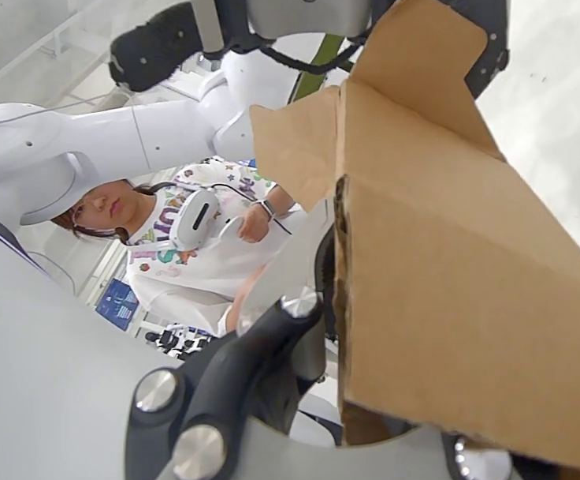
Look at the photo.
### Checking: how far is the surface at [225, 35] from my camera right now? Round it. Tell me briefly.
Roughly 0.16 meters.

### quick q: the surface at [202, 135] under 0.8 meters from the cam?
Yes

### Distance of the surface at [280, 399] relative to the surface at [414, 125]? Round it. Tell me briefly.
I get 0.09 meters.

